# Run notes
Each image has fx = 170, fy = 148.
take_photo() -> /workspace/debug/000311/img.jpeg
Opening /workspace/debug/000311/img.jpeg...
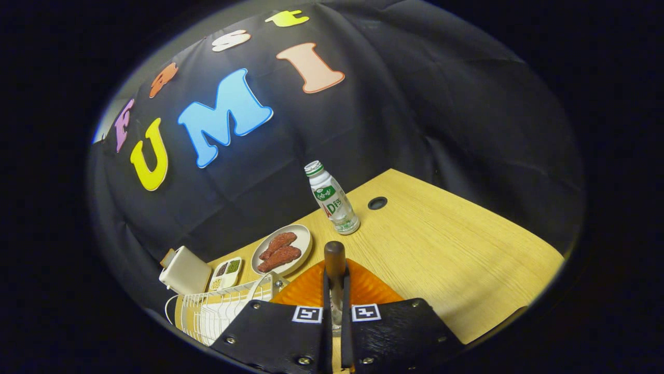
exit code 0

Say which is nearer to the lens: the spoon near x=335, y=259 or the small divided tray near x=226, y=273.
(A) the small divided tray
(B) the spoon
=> B
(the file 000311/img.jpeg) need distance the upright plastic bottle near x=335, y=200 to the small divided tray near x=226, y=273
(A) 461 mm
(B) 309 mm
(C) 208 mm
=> A
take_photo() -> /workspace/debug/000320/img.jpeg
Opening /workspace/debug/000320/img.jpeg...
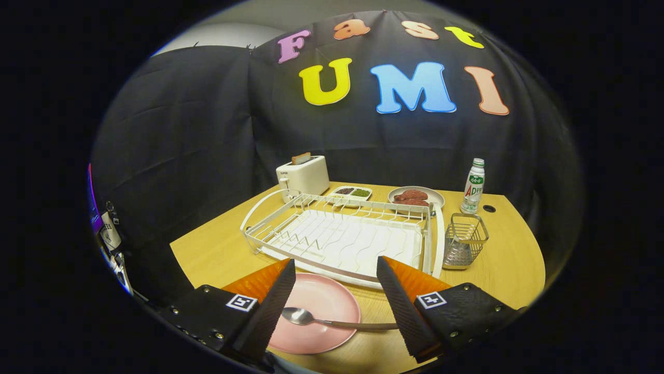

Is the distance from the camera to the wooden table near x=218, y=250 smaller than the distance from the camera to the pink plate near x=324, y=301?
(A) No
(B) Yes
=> A
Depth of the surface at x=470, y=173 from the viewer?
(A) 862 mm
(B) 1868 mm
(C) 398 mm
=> C
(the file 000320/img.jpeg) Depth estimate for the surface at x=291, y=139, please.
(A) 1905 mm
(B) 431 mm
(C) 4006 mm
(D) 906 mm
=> D
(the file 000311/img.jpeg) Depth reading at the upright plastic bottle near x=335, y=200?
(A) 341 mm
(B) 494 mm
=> A
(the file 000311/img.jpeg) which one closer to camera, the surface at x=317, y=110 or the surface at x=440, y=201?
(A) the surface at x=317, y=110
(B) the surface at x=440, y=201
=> B
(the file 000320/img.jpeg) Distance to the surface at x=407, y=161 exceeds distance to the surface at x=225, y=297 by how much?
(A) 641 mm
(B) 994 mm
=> A
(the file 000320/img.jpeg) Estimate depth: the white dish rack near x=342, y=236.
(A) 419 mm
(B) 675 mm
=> A
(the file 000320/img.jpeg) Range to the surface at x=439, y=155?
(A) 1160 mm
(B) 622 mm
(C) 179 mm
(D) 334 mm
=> B
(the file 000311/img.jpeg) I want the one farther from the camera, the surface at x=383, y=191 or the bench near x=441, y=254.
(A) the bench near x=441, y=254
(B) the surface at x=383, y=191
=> B
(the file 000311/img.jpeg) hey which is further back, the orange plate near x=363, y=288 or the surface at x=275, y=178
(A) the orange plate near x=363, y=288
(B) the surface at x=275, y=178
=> B
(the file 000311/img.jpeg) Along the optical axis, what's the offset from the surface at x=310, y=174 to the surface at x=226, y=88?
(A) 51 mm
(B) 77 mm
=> B
